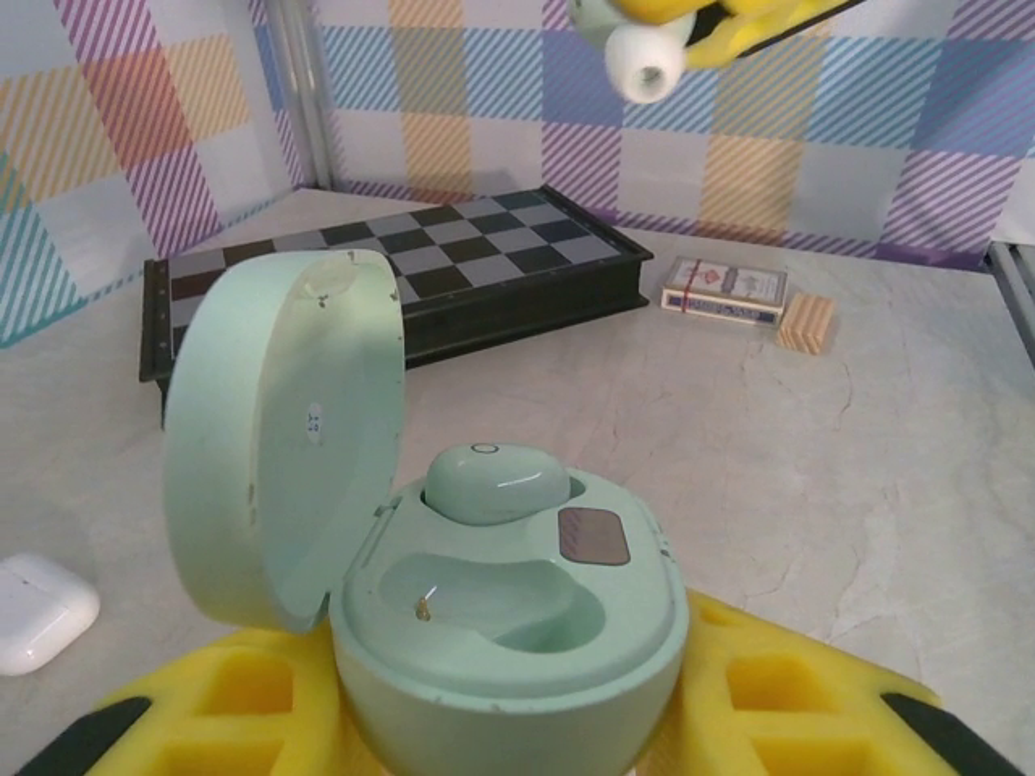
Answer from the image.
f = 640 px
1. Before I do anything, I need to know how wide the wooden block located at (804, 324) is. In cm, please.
Somewhere near 3.2 centimeters.
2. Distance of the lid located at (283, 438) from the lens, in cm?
About 7.1 centimeters from the camera.
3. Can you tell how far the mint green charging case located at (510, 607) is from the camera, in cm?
That's 6.8 centimeters.
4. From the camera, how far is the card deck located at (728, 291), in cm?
It's about 47.7 centimeters away.
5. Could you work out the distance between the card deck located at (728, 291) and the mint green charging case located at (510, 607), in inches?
~17.8 inches
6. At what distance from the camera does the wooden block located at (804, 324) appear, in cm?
44.8 centimeters or so.
